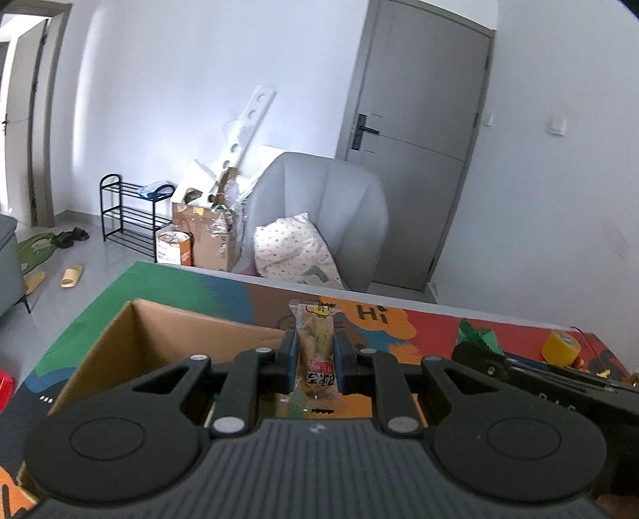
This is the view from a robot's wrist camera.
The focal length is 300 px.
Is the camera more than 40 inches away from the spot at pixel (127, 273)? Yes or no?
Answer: No
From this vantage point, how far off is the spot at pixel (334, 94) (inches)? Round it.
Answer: 64 inches
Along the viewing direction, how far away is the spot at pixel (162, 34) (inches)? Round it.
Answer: 55 inches
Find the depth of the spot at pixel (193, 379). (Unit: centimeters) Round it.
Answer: 8 centimeters
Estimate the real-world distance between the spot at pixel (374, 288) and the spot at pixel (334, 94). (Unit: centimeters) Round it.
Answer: 134 centimeters
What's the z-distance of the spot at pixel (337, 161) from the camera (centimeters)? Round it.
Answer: 106 centimeters
